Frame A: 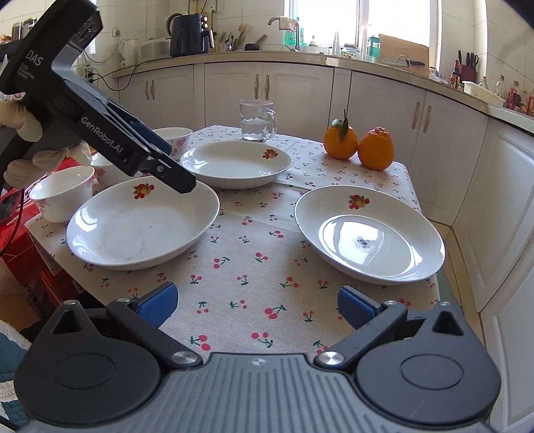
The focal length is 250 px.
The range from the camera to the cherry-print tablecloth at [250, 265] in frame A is 0.242 meters.
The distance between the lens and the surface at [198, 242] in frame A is 0.263 meters.
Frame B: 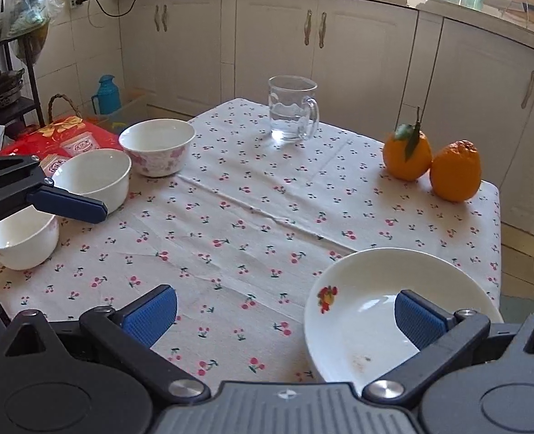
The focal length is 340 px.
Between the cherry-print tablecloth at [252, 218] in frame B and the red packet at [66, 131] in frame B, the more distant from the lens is the red packet.
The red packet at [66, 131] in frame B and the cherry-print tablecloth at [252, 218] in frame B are 0.524 meters apart.
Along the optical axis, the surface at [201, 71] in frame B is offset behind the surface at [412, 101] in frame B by 0.433 meters.
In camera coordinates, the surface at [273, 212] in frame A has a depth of 0.325 meters.
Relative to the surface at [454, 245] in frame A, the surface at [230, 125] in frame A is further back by 0.357 meters.
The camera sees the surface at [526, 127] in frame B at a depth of 0.890 meters.
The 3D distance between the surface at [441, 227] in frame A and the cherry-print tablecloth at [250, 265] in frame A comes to 1.408 meters.
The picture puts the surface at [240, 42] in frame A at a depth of 1.448 meters.
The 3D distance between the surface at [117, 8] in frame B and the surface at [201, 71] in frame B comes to 0.728 meters.
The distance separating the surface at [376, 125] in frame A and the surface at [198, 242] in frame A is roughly 1.153 meters.
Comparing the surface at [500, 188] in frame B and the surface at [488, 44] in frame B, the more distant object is the surface at [500, 188] in frame B.
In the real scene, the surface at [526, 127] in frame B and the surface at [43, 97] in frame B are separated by 2.171 meters, point to point.
